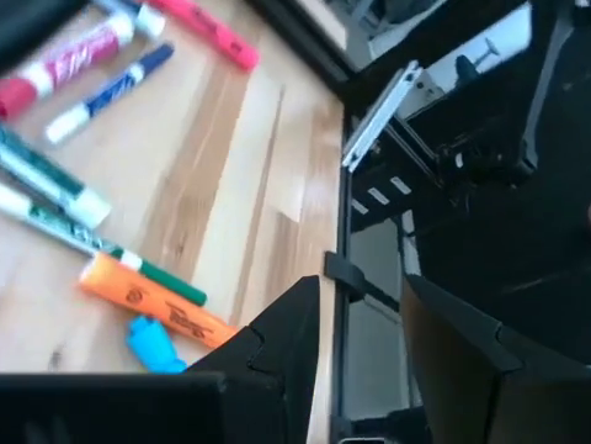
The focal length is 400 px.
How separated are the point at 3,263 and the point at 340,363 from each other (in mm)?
247

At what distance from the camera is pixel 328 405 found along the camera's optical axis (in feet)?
1.017

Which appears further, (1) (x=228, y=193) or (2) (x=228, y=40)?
(2) (x=228, y=40)

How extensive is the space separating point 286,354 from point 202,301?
196 mm

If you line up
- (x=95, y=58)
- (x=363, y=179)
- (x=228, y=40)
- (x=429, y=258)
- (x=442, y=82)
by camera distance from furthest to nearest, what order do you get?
(x=442, y=82) → (x=429, y=258) → (x=363, y=179) → (x=228, y=40) → (x=95, y=58)

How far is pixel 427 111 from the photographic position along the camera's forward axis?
9.263ft

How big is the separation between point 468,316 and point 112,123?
25.5cm

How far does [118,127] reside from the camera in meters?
0.268

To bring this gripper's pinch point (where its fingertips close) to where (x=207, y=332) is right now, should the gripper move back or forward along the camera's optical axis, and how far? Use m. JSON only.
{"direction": "forward", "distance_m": 0.133}

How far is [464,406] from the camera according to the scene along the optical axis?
68 millimetres

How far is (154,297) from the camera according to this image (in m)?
0.225

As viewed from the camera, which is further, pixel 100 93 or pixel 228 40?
pixel 228 40

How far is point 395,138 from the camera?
1.862 feet

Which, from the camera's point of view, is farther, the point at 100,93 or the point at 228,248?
the point at 228,248

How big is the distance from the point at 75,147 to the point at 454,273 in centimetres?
203.3

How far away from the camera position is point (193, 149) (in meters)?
0.308

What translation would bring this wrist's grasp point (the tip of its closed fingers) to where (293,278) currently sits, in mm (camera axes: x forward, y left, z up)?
(228, 20, -27)

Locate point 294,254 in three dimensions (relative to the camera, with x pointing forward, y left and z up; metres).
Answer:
(0.348, 0.000, -0.028)

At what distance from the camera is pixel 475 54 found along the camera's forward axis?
361.8cm

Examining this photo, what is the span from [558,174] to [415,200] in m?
1.597

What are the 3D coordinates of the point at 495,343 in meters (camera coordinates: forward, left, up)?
(0.065, -0.034, -0.021)

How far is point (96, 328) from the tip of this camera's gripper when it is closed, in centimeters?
16.4

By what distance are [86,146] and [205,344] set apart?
139 millimetres

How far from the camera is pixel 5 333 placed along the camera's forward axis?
7.32 inches

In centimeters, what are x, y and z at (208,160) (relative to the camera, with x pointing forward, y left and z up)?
(31.4, 6.6, 4.7)

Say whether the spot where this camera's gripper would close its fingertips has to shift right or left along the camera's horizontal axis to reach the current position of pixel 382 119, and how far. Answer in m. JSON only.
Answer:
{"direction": "right", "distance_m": 0.087}

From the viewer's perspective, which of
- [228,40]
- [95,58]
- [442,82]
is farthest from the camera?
[442,82]
